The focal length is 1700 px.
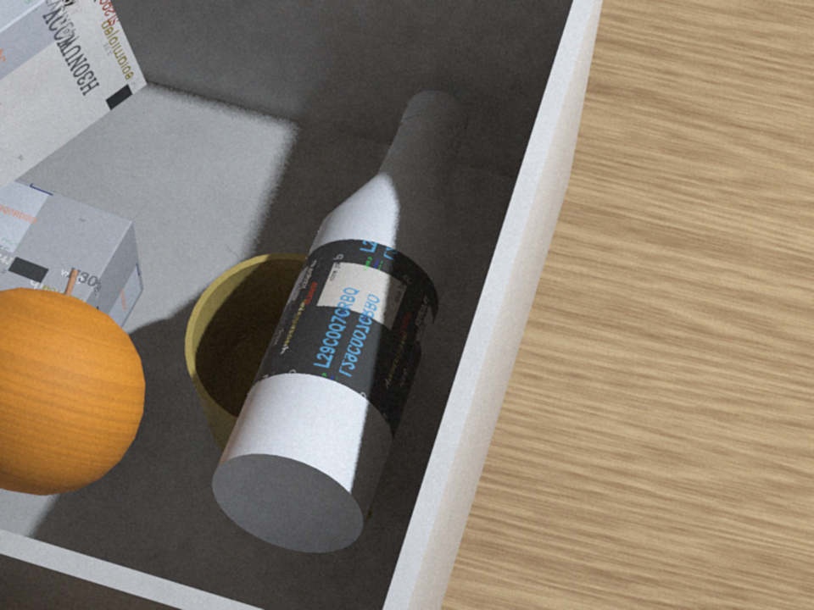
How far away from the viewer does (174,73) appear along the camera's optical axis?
0.87m

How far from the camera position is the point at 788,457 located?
0.81m

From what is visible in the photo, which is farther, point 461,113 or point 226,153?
point 226,153

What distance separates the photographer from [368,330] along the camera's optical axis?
0.67 metres

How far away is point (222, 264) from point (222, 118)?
83 mm

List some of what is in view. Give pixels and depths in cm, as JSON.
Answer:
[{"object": "bottle", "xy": [347, 347], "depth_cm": 65.9}]

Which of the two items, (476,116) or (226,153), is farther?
(226,153)

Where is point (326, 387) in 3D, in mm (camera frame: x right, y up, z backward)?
(-30, -31, -645)

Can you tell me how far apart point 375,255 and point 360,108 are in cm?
17.3

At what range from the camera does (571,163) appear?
2.752 feet

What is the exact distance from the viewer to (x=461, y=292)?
84.4 cm

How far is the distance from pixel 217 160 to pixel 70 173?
0.07 metres

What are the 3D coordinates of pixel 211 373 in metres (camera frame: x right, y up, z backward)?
(-0.093, -0.033, -0.812)

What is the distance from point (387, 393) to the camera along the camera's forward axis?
2.171ft

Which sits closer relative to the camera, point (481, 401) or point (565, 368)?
point (481, 401)

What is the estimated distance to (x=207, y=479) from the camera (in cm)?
80.9

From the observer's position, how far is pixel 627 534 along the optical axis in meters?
0.80

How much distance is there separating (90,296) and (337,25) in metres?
0.18
